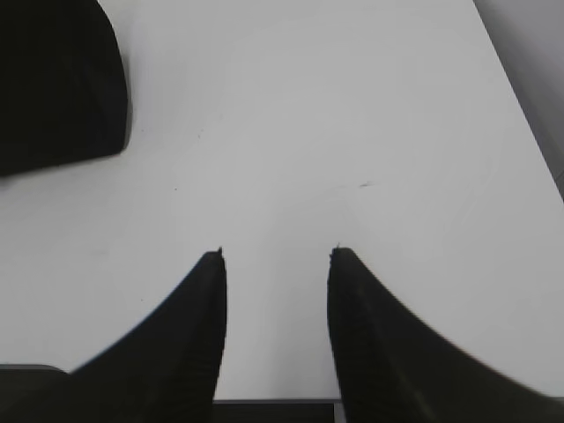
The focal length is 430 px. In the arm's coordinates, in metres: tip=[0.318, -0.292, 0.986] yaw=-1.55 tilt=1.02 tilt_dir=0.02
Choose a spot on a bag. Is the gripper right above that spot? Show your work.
Bag: pixel (53, 84)
Going straight down, the gripper lands at: (279, 406)
Gap right in the picture ≈ -0.175 m
Gap up in the picture ≈ 0.225 m
Picture right, in the arm's axes = (cos(yaw), sin(yaw)) = (cos(-1.55), sin(-1.55)) = (0.021, -1.000)
Picture up, in the arm's axes = (-sin(yaw), cos(yaw)) = (1.000, 0.021)
Move = gap right × picture right + gap up × picture up = -0.175 × (0.021, -1.000) + 0.225 × (1.000, 0.021) = (0.221, 0.180) m
New position = tip + move = (0.318, -0.292) + (0.221, 0.180) = (0.539, -0.112) m
Length of the move = √(0.221² + 0.180²) = 0.285 m
Lined up (within 0.02 m)? 0.285 ≥ 0.02, so no
